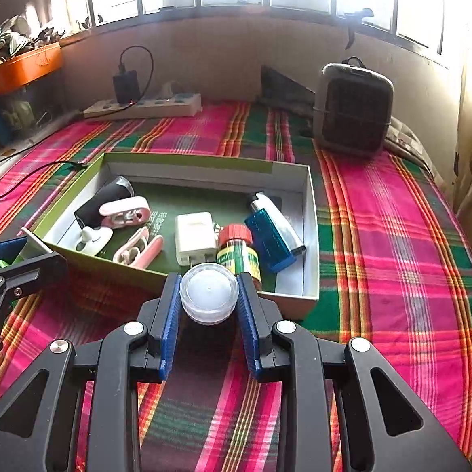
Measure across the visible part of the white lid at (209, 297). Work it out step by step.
Physical span ≈ 2.9 cm
Edges: (209, 263), (209, 325)
Span in the image = 325 - 263 = 62 px
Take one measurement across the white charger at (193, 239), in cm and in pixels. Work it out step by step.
Physical span ≈ 3.3 cm
Edges: (175, 241), (217, 238)
Span in the image = √((217 - 175)² + (241 - 238)²) = 42 px
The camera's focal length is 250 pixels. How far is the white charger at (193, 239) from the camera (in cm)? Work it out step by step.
Depth = focal length × physical span / span in the image = 250 × 3.3 / 42 = 19.6 cm
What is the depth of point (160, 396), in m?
0.128
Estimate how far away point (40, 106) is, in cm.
49.1
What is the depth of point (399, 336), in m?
0.135
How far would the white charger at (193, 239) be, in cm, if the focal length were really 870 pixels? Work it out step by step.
Depth = focal length × physical span / span in the image = 870 × 3.3 / 42 = 68.4 cm
